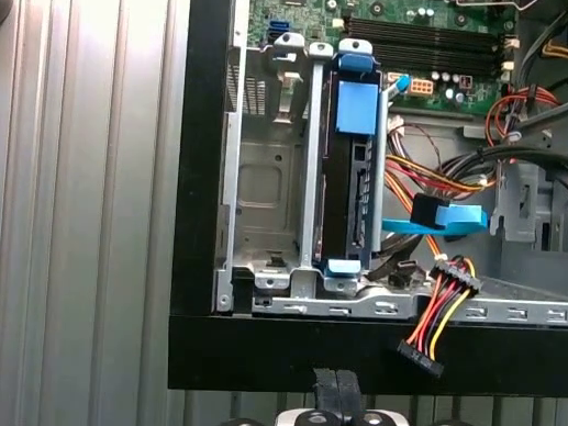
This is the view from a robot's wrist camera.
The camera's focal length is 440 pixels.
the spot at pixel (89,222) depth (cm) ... 37.7
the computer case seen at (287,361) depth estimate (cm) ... 20.4
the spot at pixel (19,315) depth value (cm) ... 37.2
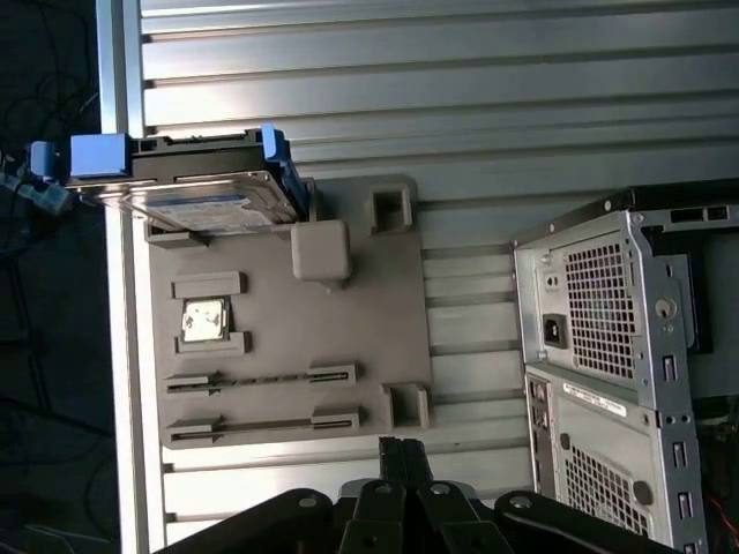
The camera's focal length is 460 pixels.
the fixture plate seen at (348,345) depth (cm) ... 36.7
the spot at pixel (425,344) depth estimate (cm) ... 36.8
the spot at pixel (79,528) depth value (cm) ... 118.2
